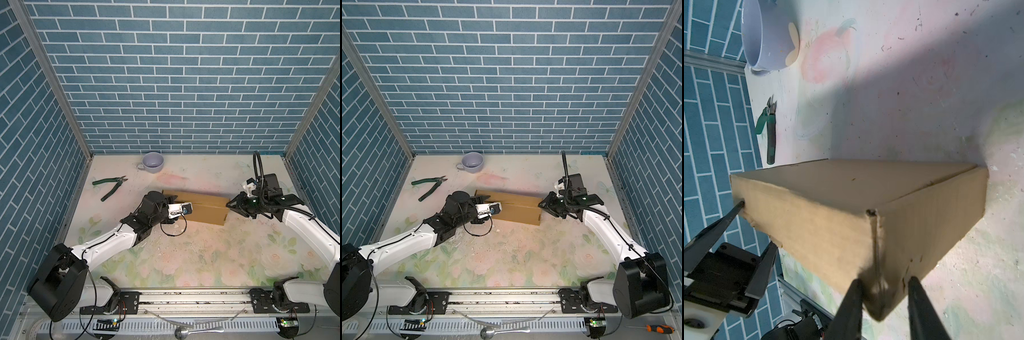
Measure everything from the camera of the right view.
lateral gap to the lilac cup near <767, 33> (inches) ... left 7.8
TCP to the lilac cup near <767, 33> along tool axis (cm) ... 34.7
